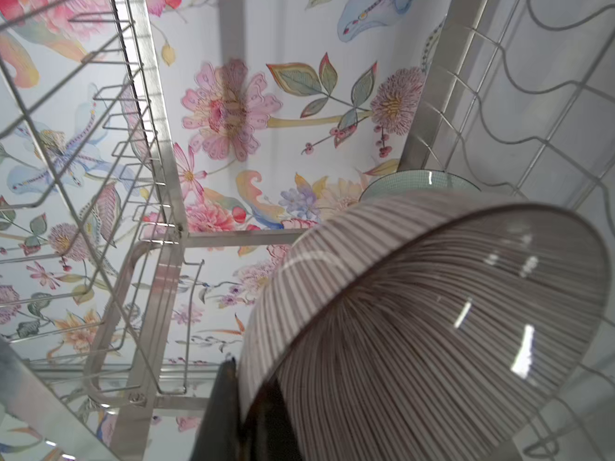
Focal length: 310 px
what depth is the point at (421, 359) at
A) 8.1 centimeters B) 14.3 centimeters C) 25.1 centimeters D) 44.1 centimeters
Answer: B) 14.3 centimeters
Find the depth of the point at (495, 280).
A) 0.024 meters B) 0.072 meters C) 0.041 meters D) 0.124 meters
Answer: D) 0.124 meters
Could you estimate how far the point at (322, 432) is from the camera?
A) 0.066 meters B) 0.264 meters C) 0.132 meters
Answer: C) 0.132 meters
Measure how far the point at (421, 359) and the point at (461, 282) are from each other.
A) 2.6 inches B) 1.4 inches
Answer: B) 1.4 inches
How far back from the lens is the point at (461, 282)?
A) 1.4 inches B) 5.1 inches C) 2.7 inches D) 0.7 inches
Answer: B) 5.1 inches
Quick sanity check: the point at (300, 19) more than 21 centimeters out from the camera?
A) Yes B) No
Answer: A) Yes
